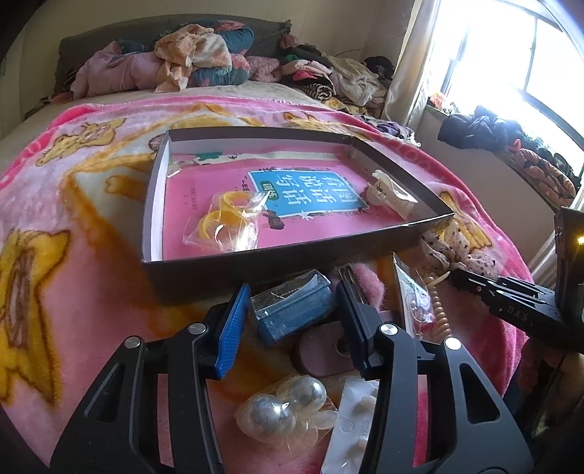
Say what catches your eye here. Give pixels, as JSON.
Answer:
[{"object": "window", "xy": [510, 54]}]

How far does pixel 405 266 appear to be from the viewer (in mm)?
174

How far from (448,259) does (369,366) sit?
0.18 meters

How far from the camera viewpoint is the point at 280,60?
1398 mm

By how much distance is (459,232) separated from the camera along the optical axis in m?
0.20

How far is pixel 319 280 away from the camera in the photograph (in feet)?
0.39

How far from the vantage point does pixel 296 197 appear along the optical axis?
0.23m

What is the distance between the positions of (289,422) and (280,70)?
1.89 m

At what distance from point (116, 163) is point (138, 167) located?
43mm

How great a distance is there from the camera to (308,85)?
4.460 feet

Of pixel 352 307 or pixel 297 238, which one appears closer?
pixel 352 307

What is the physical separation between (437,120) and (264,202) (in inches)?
74.73

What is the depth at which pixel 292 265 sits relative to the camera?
13.8cm

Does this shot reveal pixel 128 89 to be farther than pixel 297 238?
Yes

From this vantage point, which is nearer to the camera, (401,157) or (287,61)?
(401,157)

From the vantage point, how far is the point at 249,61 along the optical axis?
1.27m

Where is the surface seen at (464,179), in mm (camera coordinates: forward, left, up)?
(1229, -1237, 381)

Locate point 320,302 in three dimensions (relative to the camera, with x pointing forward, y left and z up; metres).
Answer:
(0.109, -0.015, -0.036)
